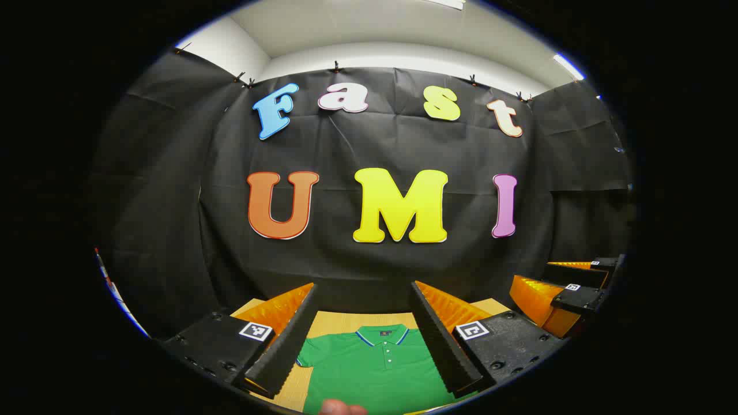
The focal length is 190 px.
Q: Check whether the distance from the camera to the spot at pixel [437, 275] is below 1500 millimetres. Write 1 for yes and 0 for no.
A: 1
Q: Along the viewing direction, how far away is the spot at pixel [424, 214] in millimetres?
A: Roughly 647 millimetres.
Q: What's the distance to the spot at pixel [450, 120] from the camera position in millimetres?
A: Roughly 682 millimetres.
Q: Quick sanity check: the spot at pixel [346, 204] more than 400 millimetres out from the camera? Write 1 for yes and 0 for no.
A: 1
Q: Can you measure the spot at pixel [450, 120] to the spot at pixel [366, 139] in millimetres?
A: Roughly 406 millimetres.
